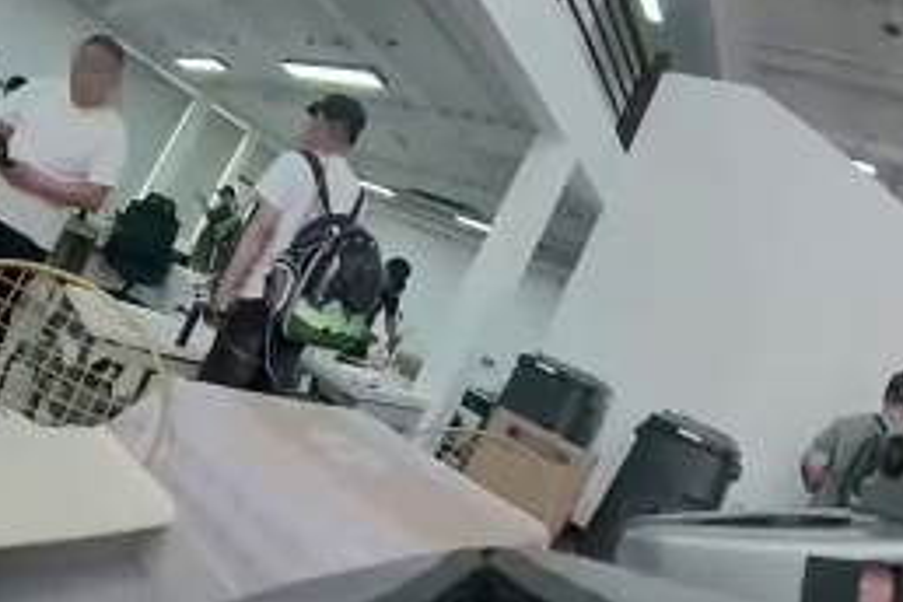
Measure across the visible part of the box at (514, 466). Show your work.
True span ≈ 63.0 cm
Endpoints: (472, 445), (576, 497)
Span in the image = √((576 - 472)² + (497 - 445)²) = 116 px
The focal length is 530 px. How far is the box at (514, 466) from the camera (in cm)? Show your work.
Distance = focal length · true span / span in the image = 530 · 63.0 / 116 = 287.8 cm
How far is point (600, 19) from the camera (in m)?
3.400
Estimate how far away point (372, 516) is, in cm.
79.2
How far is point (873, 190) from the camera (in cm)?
313.4
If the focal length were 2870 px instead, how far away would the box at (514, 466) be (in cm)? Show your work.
Distance = focal length · true span / span in the image = 2870 · 63.0 / 116 = 1558.7 cm
